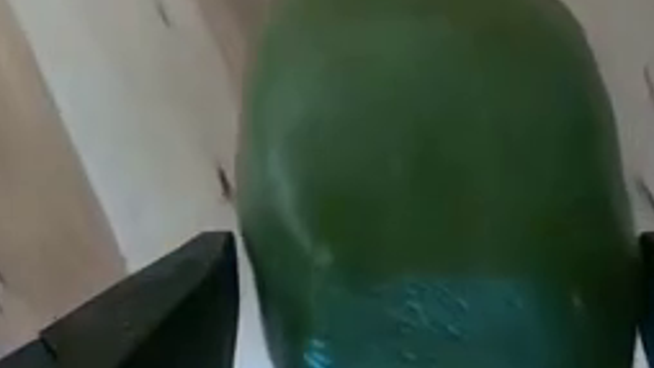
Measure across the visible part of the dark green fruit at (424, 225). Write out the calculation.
Real size ≈ 4.4 cm
Endpoints: (251, 259), (625, 186)
Size in pixels = √((625 − 251)² + (259 − 186)²) = 381 px
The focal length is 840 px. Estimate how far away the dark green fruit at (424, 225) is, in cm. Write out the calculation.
Distance = focal length × real size ÷ size in pixels = 840 × 4.4 ÷ 381 = 9.7 cm
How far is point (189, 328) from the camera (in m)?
0.084
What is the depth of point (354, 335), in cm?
8.9
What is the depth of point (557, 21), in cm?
10.0
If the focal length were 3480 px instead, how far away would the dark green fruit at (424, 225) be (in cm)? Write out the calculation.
Distance = focal length × real size ÷ size in pixels = 3480 × 4.4 ÷ 381 = 40.2 cm
